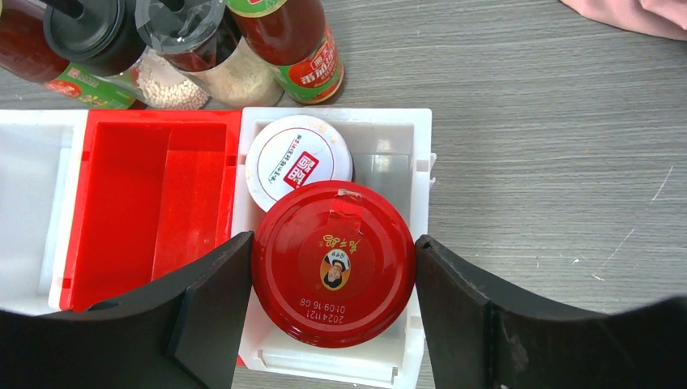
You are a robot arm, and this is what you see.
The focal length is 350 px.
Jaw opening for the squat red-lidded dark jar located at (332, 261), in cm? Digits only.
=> 6.2
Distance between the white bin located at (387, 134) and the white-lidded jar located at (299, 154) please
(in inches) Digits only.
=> 2.4
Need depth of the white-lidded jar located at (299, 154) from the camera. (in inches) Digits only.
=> 7.7
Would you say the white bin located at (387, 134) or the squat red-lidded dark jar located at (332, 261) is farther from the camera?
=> white bin
